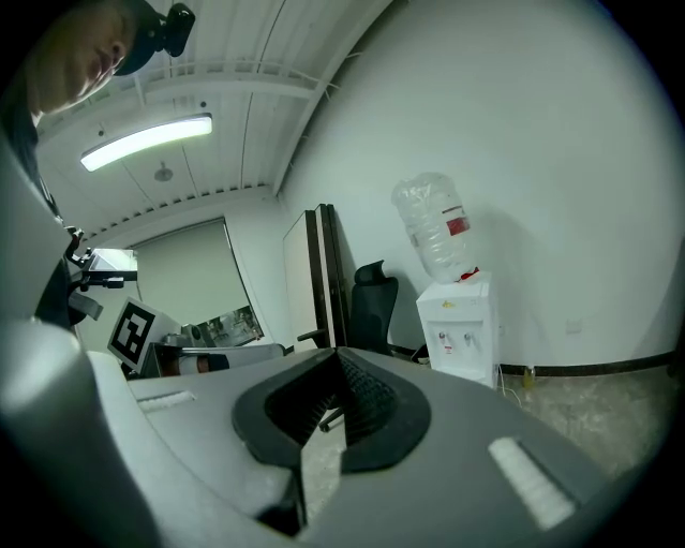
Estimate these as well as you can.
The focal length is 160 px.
[request] How much farther into the scene does point x=294, y=183 lie than point x=330, y=227? (in m)
[reply] 0.51
[request] Which sits closer to the camera, point x=476, y=314 or point x=272, y=247, in this frame?
[reply] point x=476, y=314
[request] Need depth of point x=237, y=322 from the camera. (in m)
[reply] 2.11
[request] Can you see whether point x=402, y=128 or point x=484, y=321 is farther from the camera?
[reply] point x=402, y=128
[request] What's the as-the-crow-flies distance from point x=484, y=321 to point x=294, y=183? (in m)
[reply] 2.42
[request] Measure point x=272, y=247 to point x=476, y=314, straight line. (in m)
[reply] 2.50
